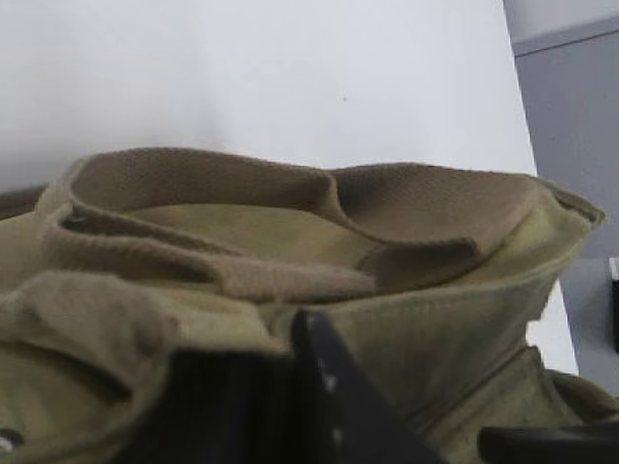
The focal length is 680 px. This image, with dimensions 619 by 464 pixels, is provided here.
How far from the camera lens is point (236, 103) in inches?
15.05

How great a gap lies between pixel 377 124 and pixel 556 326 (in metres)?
0.32

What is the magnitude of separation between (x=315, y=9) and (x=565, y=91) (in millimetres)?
499

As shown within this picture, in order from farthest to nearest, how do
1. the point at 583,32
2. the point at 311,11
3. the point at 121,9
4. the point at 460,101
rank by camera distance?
the point at 583,32 > the point at 460,101 > the point at 311,11 > the point at 121,9

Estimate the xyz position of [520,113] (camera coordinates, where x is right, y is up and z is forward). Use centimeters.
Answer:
(20.1, 11.4, 66.8)

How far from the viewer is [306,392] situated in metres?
0.09

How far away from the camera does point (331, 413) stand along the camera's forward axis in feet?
0.28

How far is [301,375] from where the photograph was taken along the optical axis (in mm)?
98

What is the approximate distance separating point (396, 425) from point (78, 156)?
253 millimetres

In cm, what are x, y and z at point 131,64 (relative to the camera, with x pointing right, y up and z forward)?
(-8.8, 8.3, 32.9)

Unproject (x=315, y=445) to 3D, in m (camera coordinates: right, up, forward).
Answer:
(0.001, -0.025, 0.083)

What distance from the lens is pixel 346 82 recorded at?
1.518ft

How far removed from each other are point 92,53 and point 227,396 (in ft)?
0.86

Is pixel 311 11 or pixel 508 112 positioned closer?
pixel 311 11

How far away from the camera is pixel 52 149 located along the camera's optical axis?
29.4 cm

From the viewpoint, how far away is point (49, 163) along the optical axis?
29.2 cm

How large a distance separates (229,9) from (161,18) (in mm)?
52

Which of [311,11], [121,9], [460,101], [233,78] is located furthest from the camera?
[460,101]

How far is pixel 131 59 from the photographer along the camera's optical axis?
1.079ft

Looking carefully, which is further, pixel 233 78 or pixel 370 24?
pixel 370 24

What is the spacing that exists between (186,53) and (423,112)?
0.23m

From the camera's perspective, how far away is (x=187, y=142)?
0.35m

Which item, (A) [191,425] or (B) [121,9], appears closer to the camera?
(A) [191,425]
